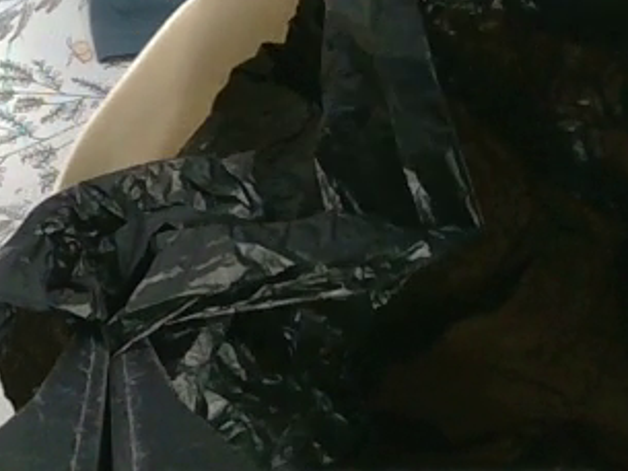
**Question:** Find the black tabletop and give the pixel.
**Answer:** There isn't a black tabletop in this view.

**Question:** How much distance separates the camera from point (429, 163)? Use a full sentence.
**Answer:** The camera's distance to point (429, 163) comes out to 19.0 centimetres.

**Question:** Estimate how far from the lens the round cream-beige plastic trash bin at pixel (219, 33) is. Use a full sentence.
**Answer:** The round cream-beige plastic trash bin at pixel (219, 33) is at a depth of 21.2 centimetres.

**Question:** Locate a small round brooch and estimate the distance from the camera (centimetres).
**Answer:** I don't see a small round brooch.

**Question:** how far away is point (559, 165) from the camera in this shot
Use a full sentence.
**Answer:** The camera is separated from point (559, 165) by 23.9 centimetres.

